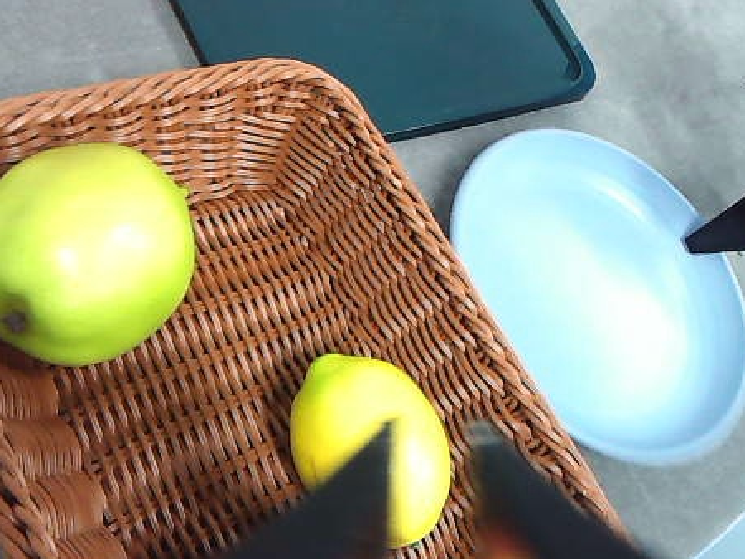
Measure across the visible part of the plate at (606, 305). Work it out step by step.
Real span ≈ 21.2 cm
Edge pixels: (513, 134), (712, 447)
Span in pixels = √((712 − 513)² + (447 − 134)²) = 371 px
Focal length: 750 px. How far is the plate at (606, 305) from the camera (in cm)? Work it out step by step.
Depth = focal length × real span / span in pixels = 750 × 21.2 / 371 = 42.9 cm
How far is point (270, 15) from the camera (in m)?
0.428
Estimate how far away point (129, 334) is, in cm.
26.5
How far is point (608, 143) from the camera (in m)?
0.480
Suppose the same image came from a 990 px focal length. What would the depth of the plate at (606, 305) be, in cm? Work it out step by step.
Depth = focal length × real span / span in pixels = 990 × 21.2 / 371 = 56.6 cm
